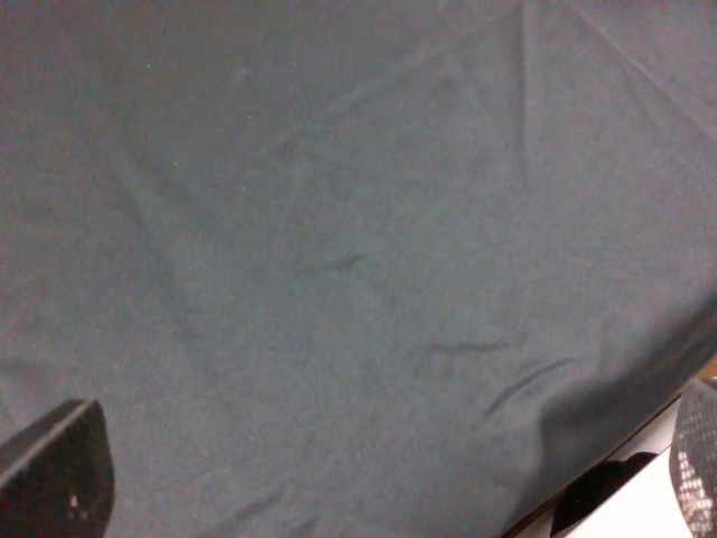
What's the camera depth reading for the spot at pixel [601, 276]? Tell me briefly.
Somewhere near 36.7 cm.
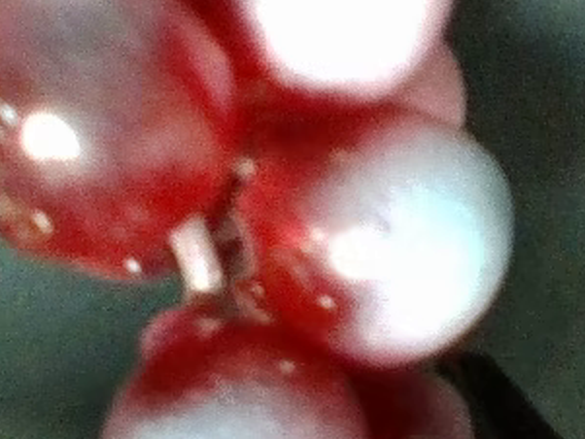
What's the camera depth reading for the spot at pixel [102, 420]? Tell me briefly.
Somewhere near 13.7 cm.
